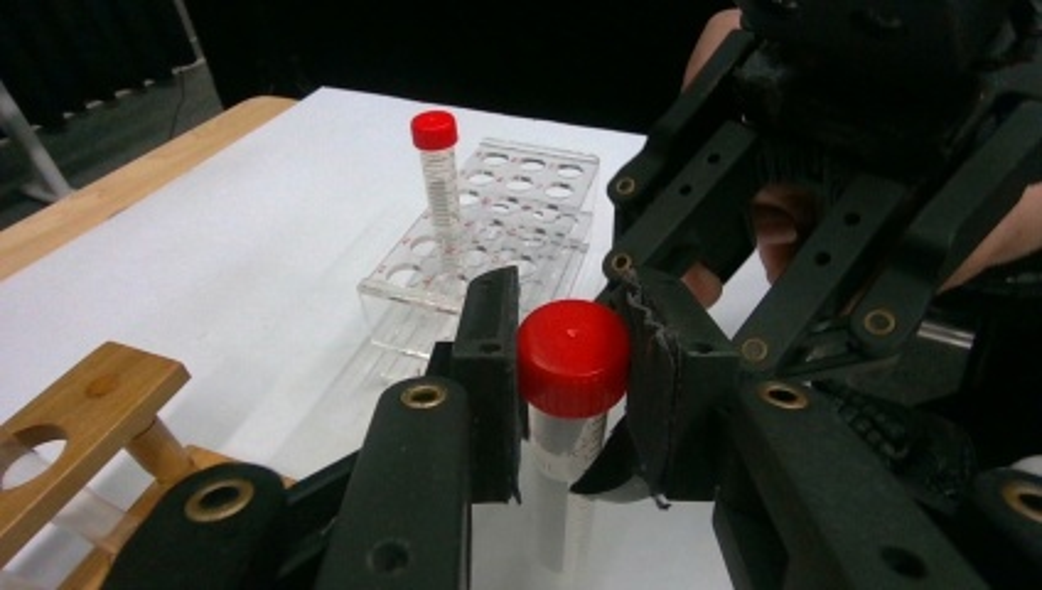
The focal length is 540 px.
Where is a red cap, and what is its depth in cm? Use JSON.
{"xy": [573, 338], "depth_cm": 10.2}
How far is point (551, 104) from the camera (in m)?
1.011
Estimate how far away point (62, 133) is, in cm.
184.6
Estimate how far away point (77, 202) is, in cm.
45.5
